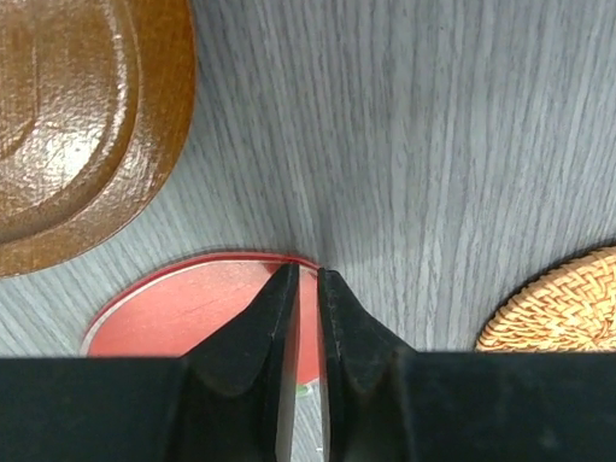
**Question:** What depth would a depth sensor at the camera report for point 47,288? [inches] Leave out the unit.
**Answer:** 5.6

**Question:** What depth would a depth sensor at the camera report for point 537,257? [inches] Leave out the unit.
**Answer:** 6.7

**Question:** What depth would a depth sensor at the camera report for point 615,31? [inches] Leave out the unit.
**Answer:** 4.7

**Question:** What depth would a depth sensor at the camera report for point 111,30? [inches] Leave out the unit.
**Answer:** 3.5

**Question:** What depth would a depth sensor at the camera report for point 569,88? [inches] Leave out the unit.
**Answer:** 5.0

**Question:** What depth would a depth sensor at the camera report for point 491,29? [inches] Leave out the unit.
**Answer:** 4.4

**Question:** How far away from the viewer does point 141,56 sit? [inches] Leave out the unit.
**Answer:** 3.6

